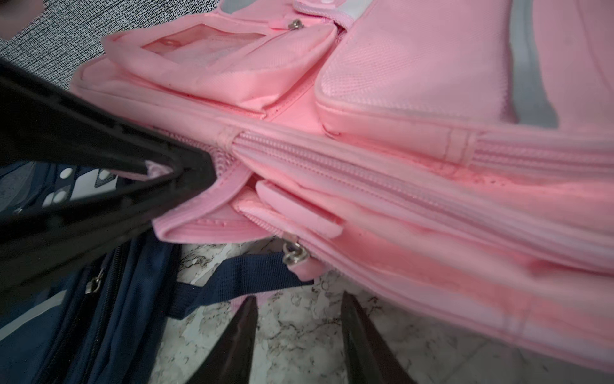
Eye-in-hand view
Picture a shutter sliding down over the image from the top. Which gets covered first: the grey reflective strip @ <536, 112> or the metal zipper slider @ <92, 287>?
the grey reflective strip
Which direction, left or right from the camera's perspective, does the grey reflective strip @ <536, 112> travel if someone pushes it directly away from the metal zipper slider @ <92, 287>?
right
Suppose someone mistakenly exchanged the positions of the grey reflective strip @ <536, 112> and the metal zipper slider @ <92, 287>. Would the grey reflective strip @ <536, 112> end up on the left or right of the metal zipper slider @ <92, 287> from this camera's view?
left
